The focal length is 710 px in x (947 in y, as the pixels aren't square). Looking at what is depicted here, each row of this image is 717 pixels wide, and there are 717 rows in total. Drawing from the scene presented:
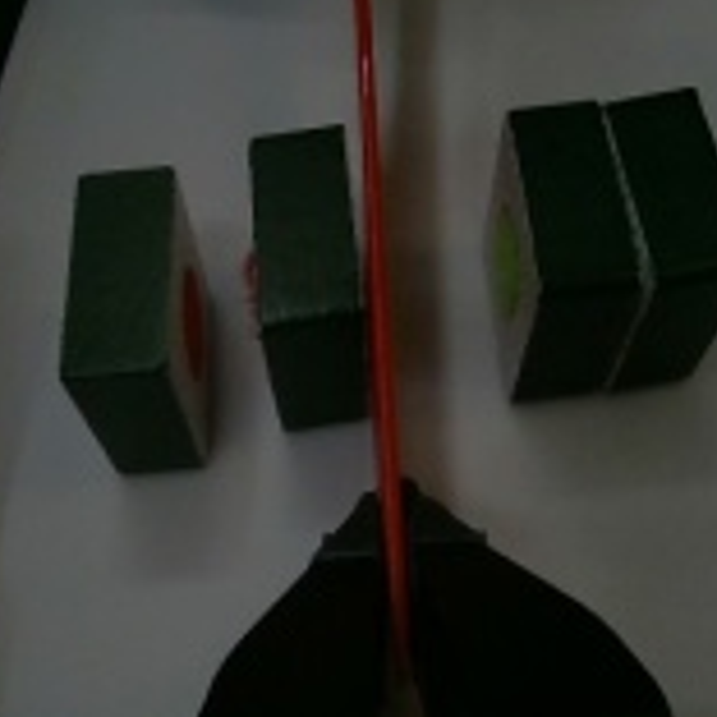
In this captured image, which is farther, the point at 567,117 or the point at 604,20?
the point at 604,20

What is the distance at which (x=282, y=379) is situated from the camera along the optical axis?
5.28 inches

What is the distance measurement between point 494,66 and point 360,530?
103 millimetres

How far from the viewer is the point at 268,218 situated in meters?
0.13

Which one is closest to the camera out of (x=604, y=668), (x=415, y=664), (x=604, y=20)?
(x=604, y=668)

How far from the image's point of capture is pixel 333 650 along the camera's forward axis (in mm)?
87

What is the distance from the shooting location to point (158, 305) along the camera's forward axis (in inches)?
5.03

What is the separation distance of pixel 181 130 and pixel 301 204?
0.206 feet

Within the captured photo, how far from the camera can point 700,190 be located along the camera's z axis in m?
0.13

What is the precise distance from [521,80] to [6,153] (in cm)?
12.9

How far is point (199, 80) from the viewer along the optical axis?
0.18 metres

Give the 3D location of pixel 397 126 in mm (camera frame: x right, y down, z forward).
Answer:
(10, -42, 177)

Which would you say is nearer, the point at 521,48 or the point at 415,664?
the point at 415,664

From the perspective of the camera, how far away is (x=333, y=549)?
115 millimetres

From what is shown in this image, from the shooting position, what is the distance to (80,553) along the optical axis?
143 millimetres

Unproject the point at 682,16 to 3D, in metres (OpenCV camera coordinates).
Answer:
(0.084, -0.066, 0.185)

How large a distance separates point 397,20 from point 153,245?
8.9cm

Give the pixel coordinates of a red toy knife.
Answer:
[374,163]
